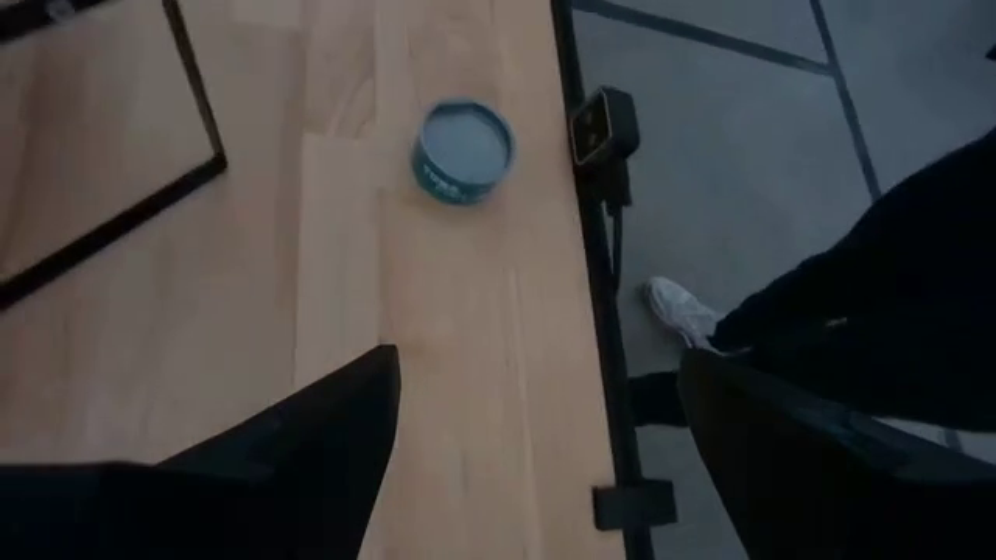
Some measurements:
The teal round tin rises 0.029 m from the table.
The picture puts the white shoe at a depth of 1.393 m.
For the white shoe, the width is 0.113 m.
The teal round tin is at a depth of 0.326 m.
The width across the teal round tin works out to 0.060 m.
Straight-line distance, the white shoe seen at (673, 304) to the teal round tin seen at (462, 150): 1.186 m.
